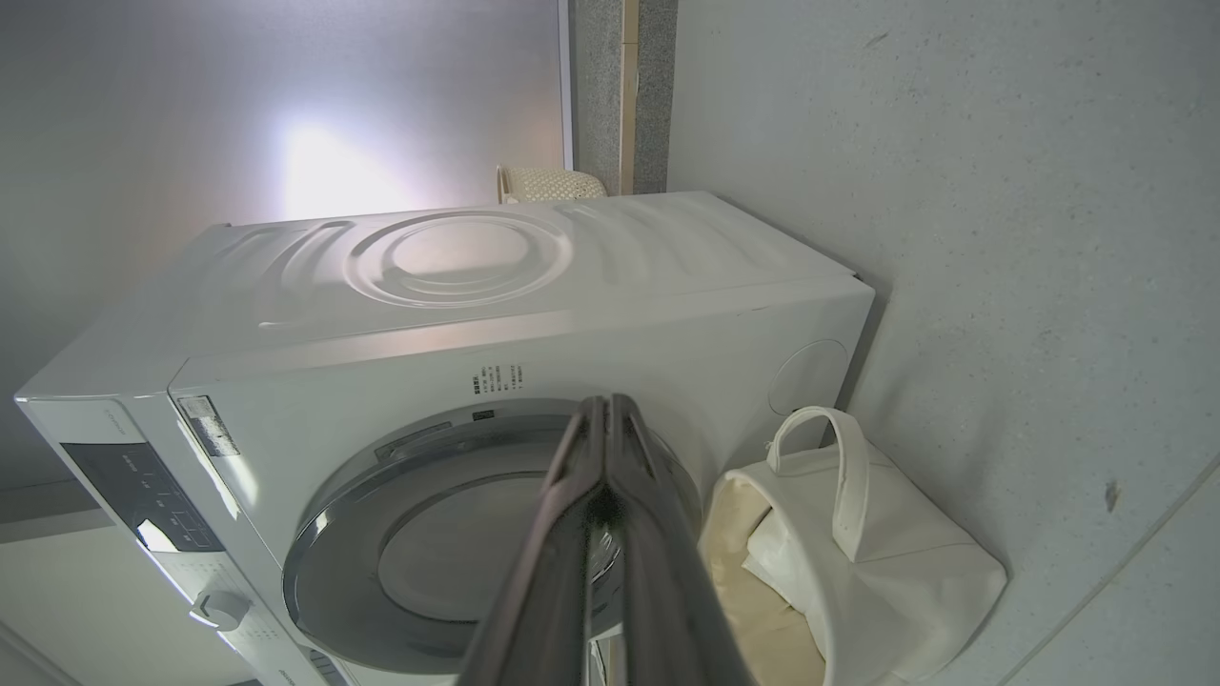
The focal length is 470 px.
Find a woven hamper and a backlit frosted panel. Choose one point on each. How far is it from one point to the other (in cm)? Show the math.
Woven hamper: pixel (547, 183), depth: about 97.0 cm
Backlit frosted panel: pixel (286, 114), depth: about 98.5 cm
Difference in the image plane: about 58.4 cm
Depth difference = 98.5 - 97.0 = 1.5 cm
Straight-line distance = sqrt(difference in the image plane^2 + depth difference^2) = sqrt(58.4^2 + 1.5^2) = 58.4 cm
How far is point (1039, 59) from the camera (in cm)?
34.8
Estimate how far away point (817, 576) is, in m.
0.397
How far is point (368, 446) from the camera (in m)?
0.418
